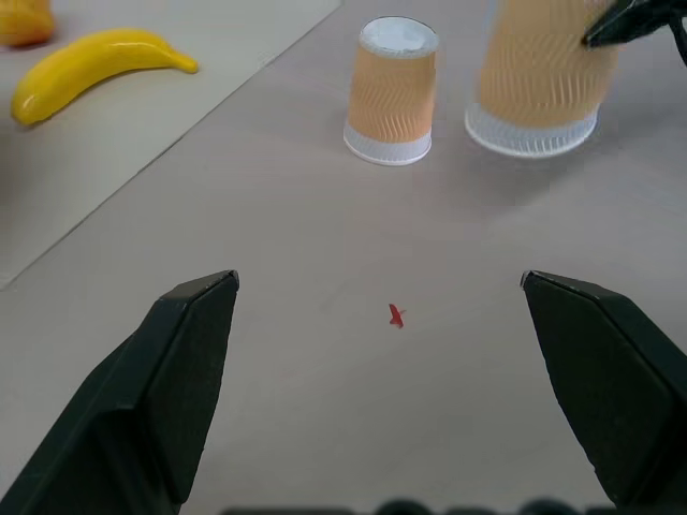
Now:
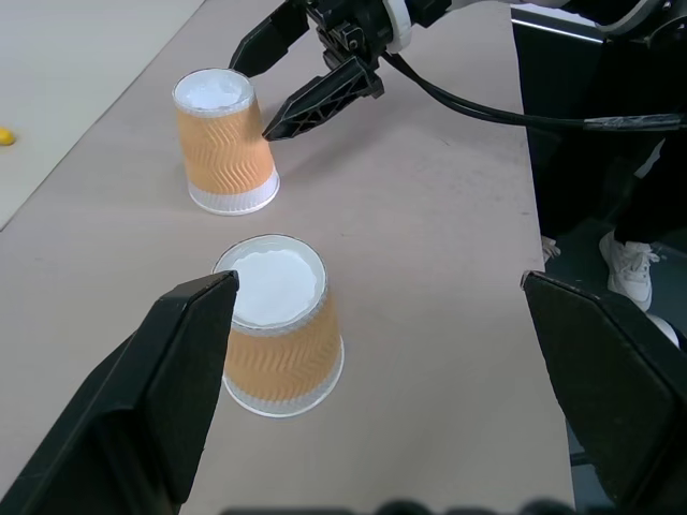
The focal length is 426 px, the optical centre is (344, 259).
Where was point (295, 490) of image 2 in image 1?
[412, 421]
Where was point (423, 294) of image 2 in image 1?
[567, 274]
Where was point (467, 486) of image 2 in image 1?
hidden
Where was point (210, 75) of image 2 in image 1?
[397, 23]
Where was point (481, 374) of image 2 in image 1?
hidden
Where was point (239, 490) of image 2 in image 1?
[357, 406]
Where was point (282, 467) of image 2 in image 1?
[402, 396]
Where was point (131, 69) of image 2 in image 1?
[303, 26]
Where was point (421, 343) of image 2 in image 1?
hidden
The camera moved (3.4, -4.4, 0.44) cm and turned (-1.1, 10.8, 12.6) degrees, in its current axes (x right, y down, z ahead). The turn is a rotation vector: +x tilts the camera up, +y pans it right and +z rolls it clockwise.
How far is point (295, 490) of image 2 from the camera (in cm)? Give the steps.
Match in image 1: (412, 421)
Lens distortion: small
Without the rotation = (412, 421) rotated by (1.1, -10.8, -12.6) degrees = (363, 399)
Shift in y = 399 - 490 = -91 px
Pixels from centre = 399 - 259 = 140 px
Depth = (focal length * move down - pixels from centre * move ahead) / shift = (426 * (-4.4) - 140 * 0.44) / (-91) = (-1874.4 - 61.6) / (-91) = -1936 / (-91) = 21.3 cm
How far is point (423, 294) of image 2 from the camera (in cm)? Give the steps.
Match in image 1: (567, 274)
Lens distortion: small
Without the rotation = (567, 274) rotated by (1.1, -10.8, -12.6) degrees = (471, 228)
Shift in y = 228 - 294 = -66 px
Pixels from centre = 228 - 259 = -31 px
Depth = (focal length * move down - pixels from centre * move ahead) / shift = (426 * (-4.4) - (-31) * 0.44) / (-66) = (-1874.4 - (-13.64)) / (-66) = -1860.76 / (-66) = 28.2 cm
